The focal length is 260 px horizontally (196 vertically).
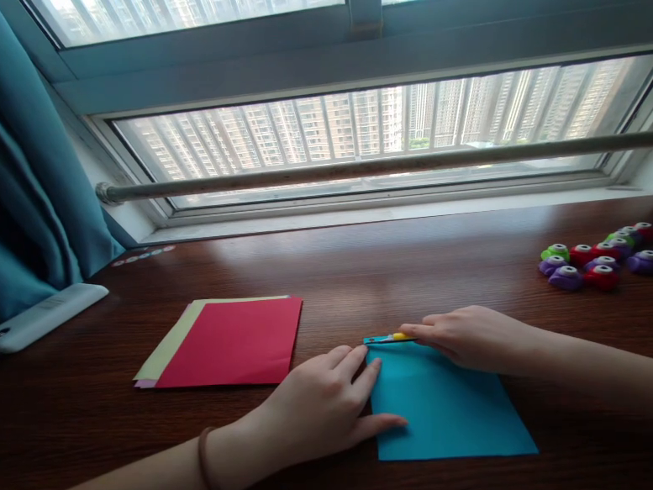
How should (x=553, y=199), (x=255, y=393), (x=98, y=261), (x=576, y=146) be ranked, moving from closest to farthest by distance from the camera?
(x=255, y=393) < (x=576, y=146) < (x=98, y=261) < (x=553, y=199)

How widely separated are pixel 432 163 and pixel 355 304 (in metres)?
0.386

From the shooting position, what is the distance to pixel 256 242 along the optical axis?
59.0 cm

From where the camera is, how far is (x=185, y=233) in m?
0.669

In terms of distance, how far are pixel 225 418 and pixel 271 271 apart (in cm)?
28.1

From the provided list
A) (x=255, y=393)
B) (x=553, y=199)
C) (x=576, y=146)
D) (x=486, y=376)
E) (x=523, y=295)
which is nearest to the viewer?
(x=486, y=376)

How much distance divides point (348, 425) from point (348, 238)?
423 millimetres

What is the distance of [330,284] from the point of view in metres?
0.405

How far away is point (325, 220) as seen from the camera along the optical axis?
2.122 feet

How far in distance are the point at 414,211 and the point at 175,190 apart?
1.763 feet

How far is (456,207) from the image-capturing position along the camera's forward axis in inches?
25.13

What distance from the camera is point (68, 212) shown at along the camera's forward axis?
17.80 inches

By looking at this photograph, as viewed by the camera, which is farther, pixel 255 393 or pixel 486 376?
pixel 255 393

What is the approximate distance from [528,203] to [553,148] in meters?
0.185

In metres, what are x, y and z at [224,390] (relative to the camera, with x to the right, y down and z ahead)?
(-0.108, 0.203, 0.269)

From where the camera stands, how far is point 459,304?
0.330m

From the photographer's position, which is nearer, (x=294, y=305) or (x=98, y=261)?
(x=294, y=305)

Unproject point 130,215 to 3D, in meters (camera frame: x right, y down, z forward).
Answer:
(-0.464, -0.090, 0.653)

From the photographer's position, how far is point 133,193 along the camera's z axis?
58.5 cm

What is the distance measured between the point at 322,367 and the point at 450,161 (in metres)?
0.504

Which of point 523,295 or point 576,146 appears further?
point 576,146

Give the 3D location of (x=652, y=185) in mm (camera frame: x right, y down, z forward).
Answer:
(698, -168, 536)

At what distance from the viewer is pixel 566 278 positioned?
1.046 feet
